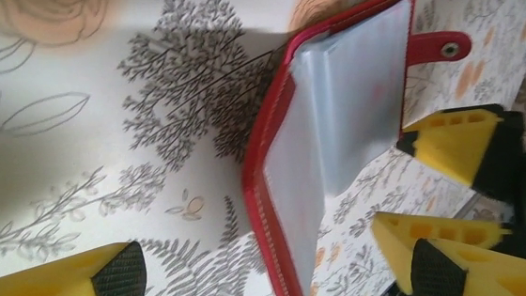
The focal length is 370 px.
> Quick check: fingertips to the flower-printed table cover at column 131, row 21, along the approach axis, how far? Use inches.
1.3
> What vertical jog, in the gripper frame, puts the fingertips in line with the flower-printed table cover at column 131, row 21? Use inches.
2.1 up
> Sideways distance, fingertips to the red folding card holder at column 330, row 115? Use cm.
2.5 to the right
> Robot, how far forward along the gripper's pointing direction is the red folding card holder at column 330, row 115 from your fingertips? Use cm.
8.4
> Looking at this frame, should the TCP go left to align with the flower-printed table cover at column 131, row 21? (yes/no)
Yes
